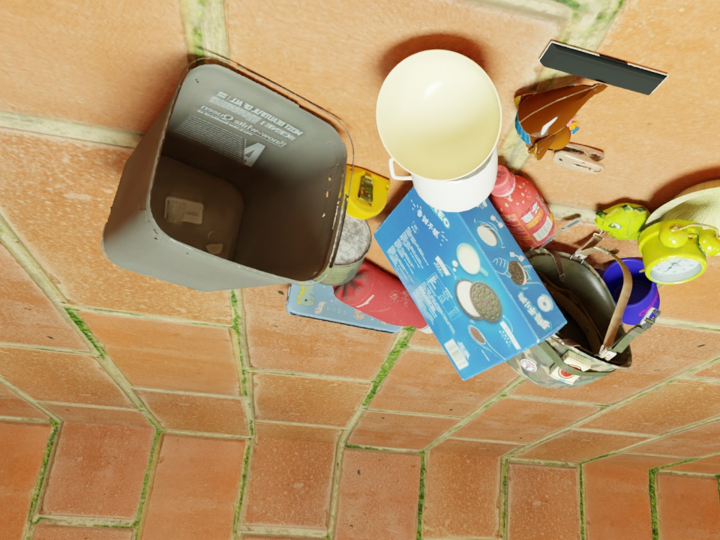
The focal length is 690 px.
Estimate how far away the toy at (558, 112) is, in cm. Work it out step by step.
Opposite edges: (529, 152), (606, 85)
True size across the view ~ 10.4 cm
Size in the image = sqrt((606 - 529)**2 + (152 - 85)**2) = 102 px
Depth = focal length * true size / size in the image = 690 * 10.4 / 102 = 70.4 cm
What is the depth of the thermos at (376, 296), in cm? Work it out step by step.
Opposite edges: (337, 286), (430, 332)
True size across the view ~ 17.4 cm
Size in the image = sqrt((430 - 337)**2 + (332 - 286)**2) = 104 px
Depth = focal length * true size / size in the image = 690 * 17.4 / 104 = 115.4 cm
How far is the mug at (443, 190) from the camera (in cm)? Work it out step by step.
Opposite edges: (391, 176), (497, 168)
True size across the view ~ 11.4 cm
Size in the image = sqrt((497 - 391)**2 + (176 - 168)**2) = 106 px
Depth = focal length * true size / size in the image = 690 * 11.4 / 106 = 74.2 cm
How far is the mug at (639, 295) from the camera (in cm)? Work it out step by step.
Opposite edges: (611, 261), (639, 323)
True size across the view ~ 10.5 cm
Size in the image = sqrt((639 - 611)**2 + (323 - 261)**2) = 68 px
Depth = focal length * true size / size in the image = 690 * 10.5 / 68 = 106.5 cm
